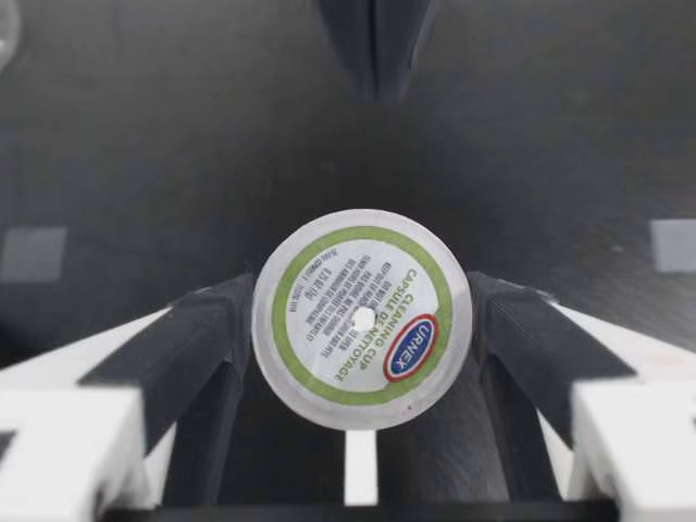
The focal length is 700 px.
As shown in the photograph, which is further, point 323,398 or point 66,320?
point 66,320

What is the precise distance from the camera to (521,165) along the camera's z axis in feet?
0.777

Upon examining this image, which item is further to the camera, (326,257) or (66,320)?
(66,320)

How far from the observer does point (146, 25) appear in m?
0.252

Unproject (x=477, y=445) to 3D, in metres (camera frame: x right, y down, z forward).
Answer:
(0.033, 0.058, 0.213)

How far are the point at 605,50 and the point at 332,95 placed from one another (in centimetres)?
9.9

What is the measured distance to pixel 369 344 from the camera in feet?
0.390

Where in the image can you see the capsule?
(361, 318)

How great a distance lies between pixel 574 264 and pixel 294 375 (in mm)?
136

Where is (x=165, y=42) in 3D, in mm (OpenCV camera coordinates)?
(-74, -78, 250)

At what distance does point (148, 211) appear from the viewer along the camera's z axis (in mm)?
233

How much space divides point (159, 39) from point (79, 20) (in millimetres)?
31

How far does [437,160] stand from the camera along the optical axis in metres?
0.238

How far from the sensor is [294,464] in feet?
0.695

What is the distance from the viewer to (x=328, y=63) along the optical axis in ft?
0.812

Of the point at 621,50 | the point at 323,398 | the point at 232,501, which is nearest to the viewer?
the point at 323,398

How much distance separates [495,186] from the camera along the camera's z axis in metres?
0.235
